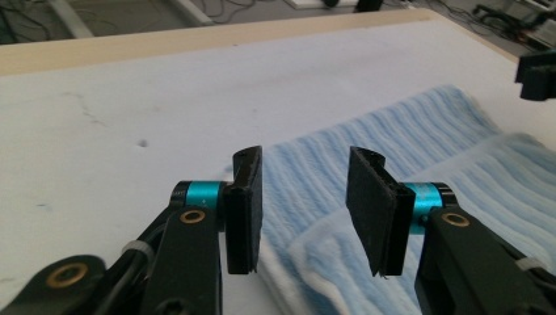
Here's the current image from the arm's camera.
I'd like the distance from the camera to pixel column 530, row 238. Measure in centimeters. 19.6
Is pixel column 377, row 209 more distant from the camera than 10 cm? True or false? false
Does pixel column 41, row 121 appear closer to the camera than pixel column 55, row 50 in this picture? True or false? true
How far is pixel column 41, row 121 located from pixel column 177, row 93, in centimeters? 8.5
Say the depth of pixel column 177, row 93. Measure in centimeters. 21.6
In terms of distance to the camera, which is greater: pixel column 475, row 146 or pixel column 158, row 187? pixel column 475, row 146
